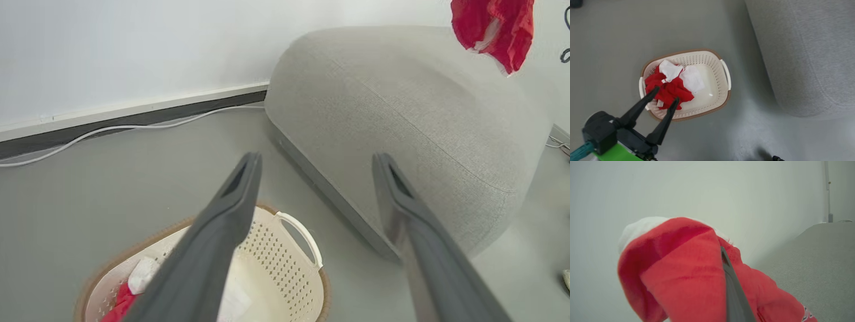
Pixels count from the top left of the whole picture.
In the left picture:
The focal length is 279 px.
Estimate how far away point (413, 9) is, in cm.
102.4
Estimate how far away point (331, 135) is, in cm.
51.6
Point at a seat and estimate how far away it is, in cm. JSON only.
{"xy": [408, 120], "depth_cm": 44.4}
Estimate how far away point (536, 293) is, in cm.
65.6
